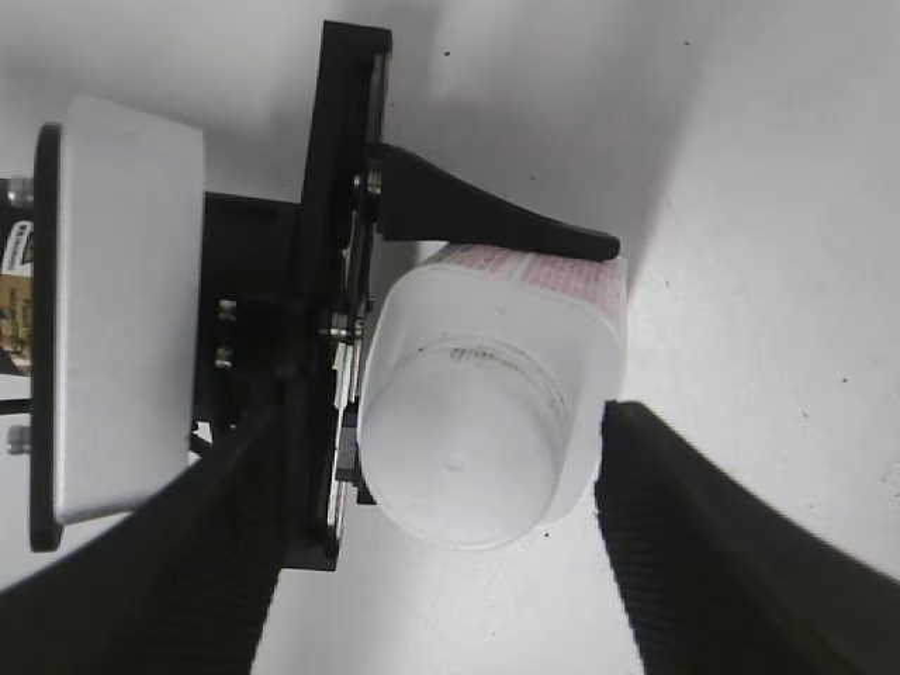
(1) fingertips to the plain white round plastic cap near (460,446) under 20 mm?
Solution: yes
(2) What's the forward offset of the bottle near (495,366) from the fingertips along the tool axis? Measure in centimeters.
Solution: roughly 1.4 cm
